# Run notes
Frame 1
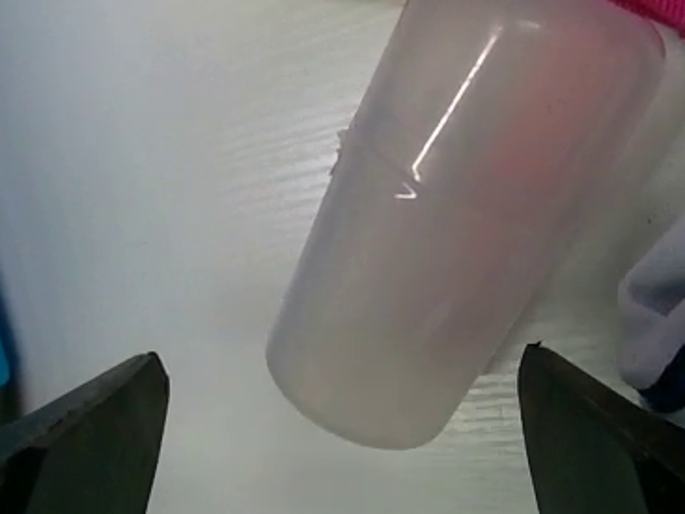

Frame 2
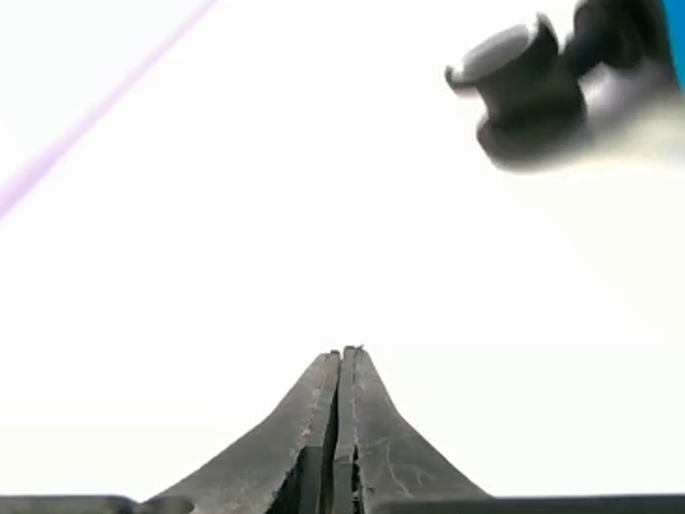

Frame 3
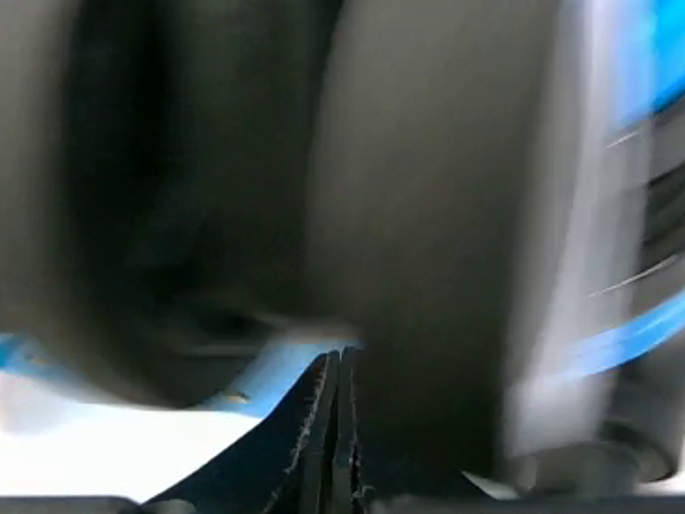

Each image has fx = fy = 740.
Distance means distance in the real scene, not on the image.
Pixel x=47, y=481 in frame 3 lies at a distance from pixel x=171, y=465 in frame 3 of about 0.07 m.
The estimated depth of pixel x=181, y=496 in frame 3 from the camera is 0.08 m.
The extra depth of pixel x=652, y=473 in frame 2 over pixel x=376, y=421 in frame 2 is 0.12 m.
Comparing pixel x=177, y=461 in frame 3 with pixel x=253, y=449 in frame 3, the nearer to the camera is pixel x=253, y=449 in frame 3.
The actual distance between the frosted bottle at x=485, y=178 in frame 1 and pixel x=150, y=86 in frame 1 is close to 0.12 m.
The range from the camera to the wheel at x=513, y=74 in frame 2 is 0.30 m.
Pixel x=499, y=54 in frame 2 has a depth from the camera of 0.31 m.
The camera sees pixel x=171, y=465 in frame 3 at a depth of 0.29 m.
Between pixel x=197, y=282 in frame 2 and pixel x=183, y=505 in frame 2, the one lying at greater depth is pixel x=197, y=282 in frame 2.
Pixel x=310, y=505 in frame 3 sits 0.08 m from the camera.
